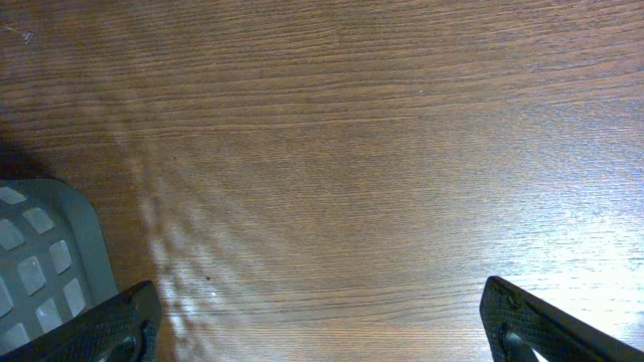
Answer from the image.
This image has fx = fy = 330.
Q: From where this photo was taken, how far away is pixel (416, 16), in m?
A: 0.204 metres
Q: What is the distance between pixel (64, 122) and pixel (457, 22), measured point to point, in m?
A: 0.292 metres
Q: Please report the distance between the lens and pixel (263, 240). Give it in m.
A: 0.263 metres
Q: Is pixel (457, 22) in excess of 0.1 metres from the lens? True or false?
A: true
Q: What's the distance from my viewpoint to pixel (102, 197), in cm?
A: 26.6 centimetres
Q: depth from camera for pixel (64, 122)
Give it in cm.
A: 24.9 centimetres
